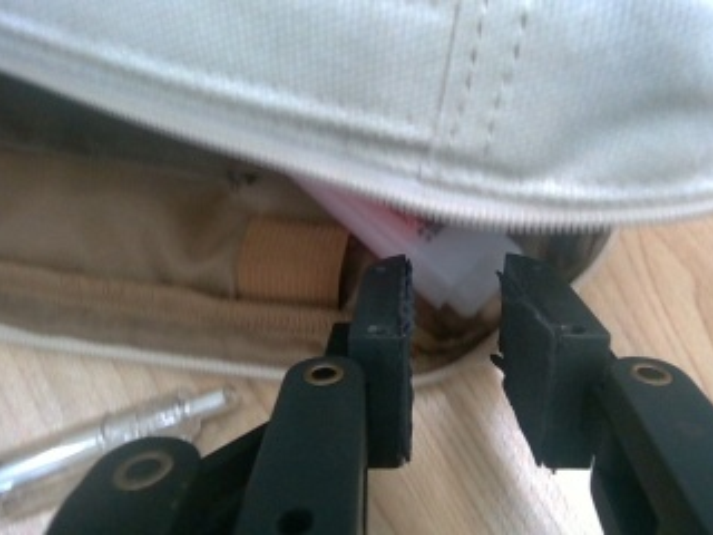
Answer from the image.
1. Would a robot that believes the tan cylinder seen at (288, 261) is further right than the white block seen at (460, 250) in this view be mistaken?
yes
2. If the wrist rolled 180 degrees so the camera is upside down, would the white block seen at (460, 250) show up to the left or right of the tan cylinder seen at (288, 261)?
left
